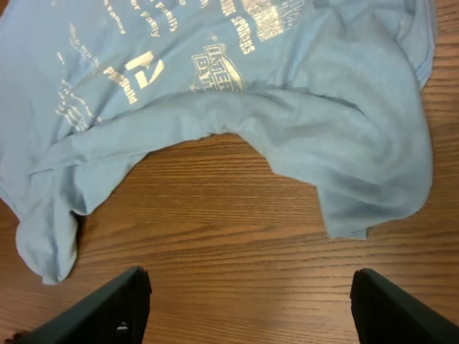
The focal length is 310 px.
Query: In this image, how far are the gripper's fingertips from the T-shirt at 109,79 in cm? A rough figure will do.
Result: approximately 36 cm
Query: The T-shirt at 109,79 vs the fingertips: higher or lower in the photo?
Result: higher
